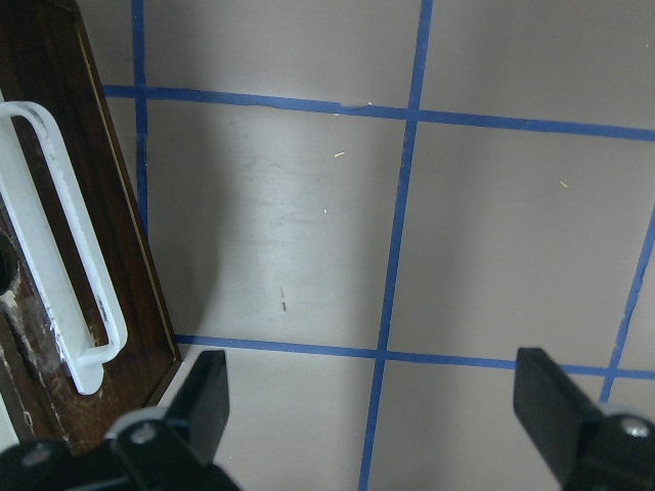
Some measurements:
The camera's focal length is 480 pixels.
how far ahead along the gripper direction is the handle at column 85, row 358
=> Roughly 13.0 cm ahead of the tips.
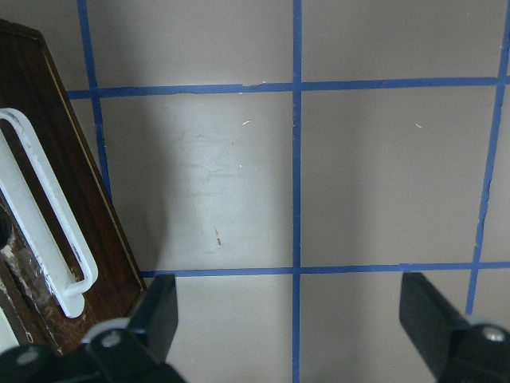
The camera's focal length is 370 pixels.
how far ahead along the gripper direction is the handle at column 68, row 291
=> Roughly 14.4 cm ahead of the tips.
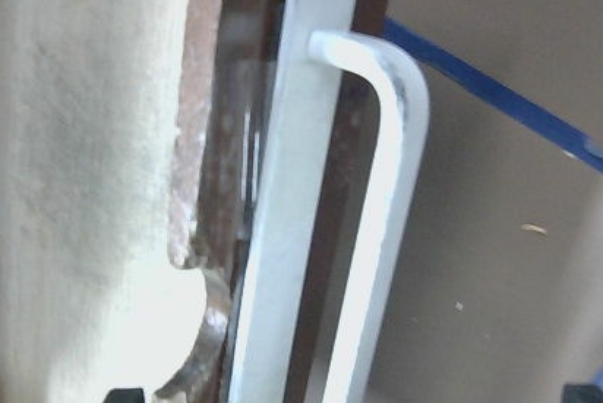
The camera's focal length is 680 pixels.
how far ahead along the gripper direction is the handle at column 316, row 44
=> Roughly 1.9 cm ahead of the tips.
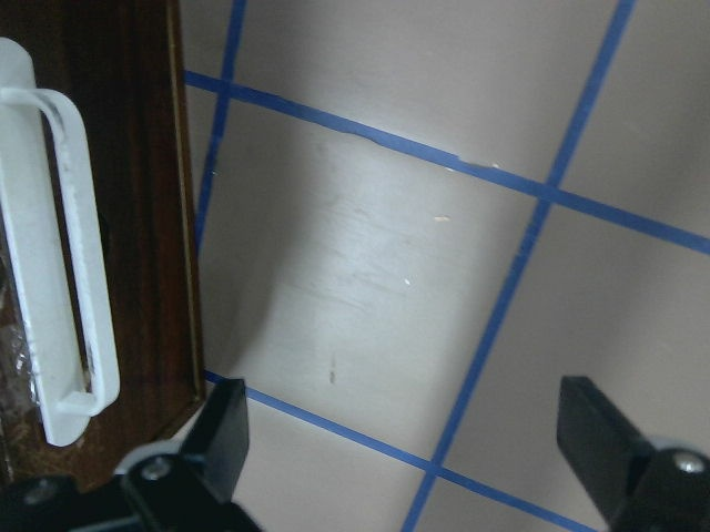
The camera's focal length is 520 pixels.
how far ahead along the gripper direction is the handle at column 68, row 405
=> Roughly 9.9 cm ahead of the tips.
